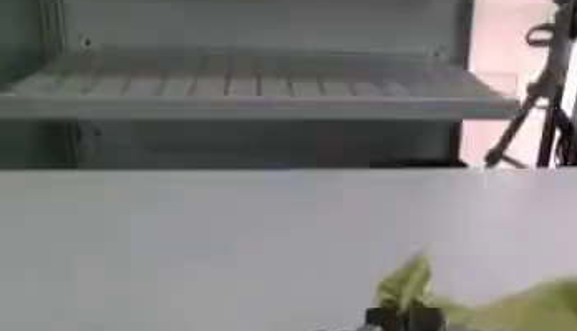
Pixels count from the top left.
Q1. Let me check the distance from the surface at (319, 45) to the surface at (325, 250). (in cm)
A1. Roughly 97.8cm.

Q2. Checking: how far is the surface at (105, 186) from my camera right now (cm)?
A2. The depth is 47.2cm.

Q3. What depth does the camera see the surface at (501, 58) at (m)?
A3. The camera is 1.355m from the surface at (501, 58).

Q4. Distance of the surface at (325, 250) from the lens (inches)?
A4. Depth: 14.7in.

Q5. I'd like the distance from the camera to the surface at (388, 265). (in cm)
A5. Depth: 35.6cm.

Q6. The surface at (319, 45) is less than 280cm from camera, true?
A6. Yes.

